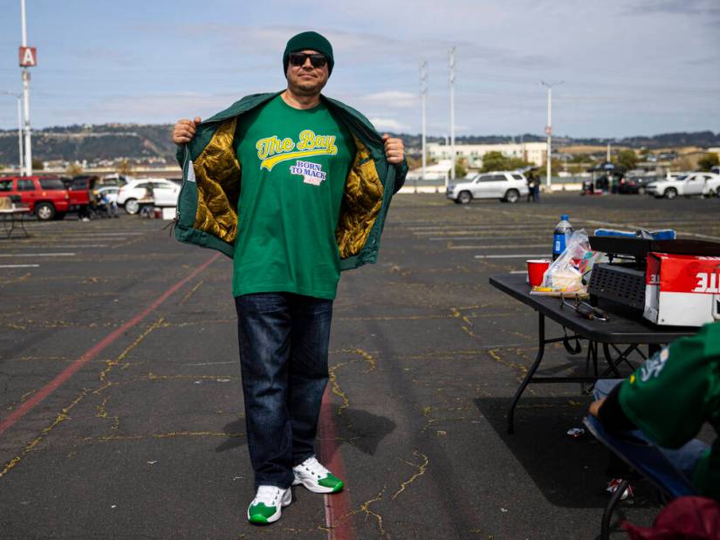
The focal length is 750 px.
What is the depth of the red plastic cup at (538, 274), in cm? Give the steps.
Endpoints: (538, 259), (538, 286)
Real size ≈ 15.3 cm
Size in pixels = 286 - 259 = 27 px
Distance = focal length × real size / size in pixels = 750 × 15.3 / 27 = 425.0 cm
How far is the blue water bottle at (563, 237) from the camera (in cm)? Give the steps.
Endpoints: (569, 216), (551, 259)
Real size ≈ 27.3 cm
Size in pixels = √((569 - 551)² + (259 - 216)²) = 47 px
Distance = focal length × real size / size in pixels = 750 × 27.3 / 47 = 435.6 cm
